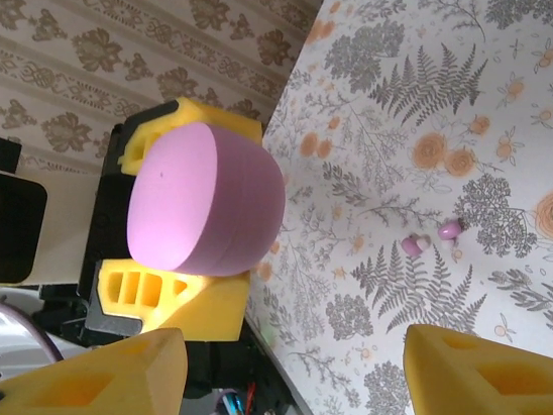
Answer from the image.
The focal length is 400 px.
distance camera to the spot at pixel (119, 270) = 14.7 centimeters.
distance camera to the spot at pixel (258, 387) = 52.7 centimeters.
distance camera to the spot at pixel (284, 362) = 51.5 centimeters.
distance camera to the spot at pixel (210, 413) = 62.6 centimeters.
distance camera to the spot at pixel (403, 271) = 40.2 centimeters.
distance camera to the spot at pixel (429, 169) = 40.6 centimeters.
